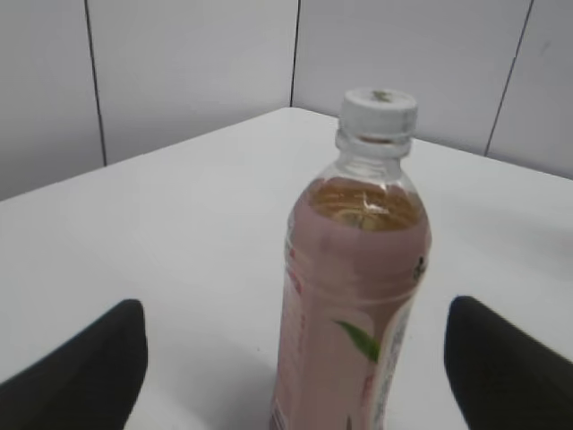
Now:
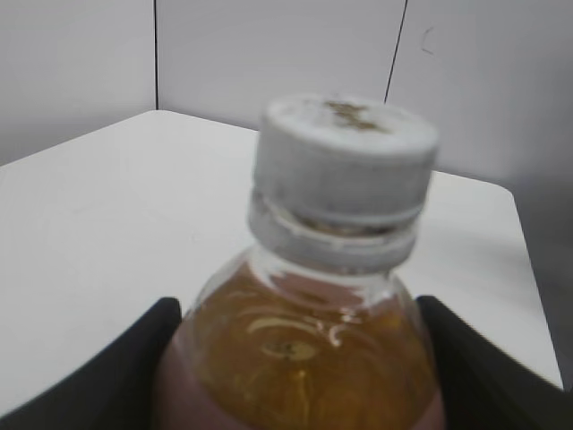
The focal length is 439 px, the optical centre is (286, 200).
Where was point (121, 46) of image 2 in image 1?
[268, 53]
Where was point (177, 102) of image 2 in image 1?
[309, 100]
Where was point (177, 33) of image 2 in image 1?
[315, 42]
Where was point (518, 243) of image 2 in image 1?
out of view
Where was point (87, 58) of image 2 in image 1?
[242, 63]
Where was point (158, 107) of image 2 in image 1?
[291, 105]
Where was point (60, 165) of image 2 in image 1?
[216, 145]
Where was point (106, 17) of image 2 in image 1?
[260, 30]
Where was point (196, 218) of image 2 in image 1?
hidden
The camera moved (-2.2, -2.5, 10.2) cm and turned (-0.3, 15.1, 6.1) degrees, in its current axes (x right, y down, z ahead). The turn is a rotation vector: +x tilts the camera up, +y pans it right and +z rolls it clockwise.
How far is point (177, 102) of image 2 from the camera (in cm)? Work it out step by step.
In image 1: (309, 100)
Lens distortion: small
Corrected for the turn = (309, 100) rotated by (0.3, -15.1, -6.1) degrees = (181, 99)
Parallax in x = 181 - 177 = 4 px, too small to triangulate
Depth by eye ≈ 76.8 cm
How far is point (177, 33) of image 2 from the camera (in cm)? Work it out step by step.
In image 1: (315, 42)
Lens distortion: small
Corrected for the turn = (315, 42) rotated by (0.3, -15.1, -6.1) degrees = (181, 40)
Parallax in y = 40 - 33 = 7 px, too small to triangulate
Depth by eye ≈ 71.6 cm
